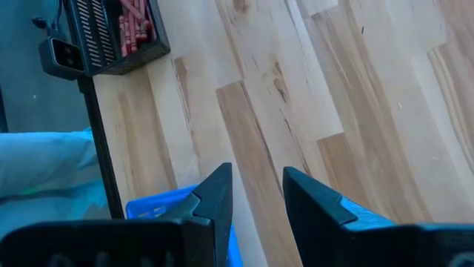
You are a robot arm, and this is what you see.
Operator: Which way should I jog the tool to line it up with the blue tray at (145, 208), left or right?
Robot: left
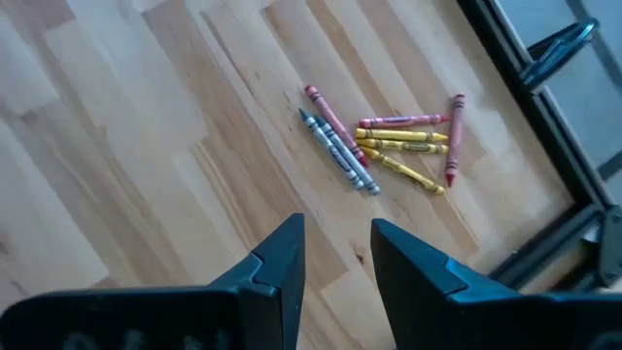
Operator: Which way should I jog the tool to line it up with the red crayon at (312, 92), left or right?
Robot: left
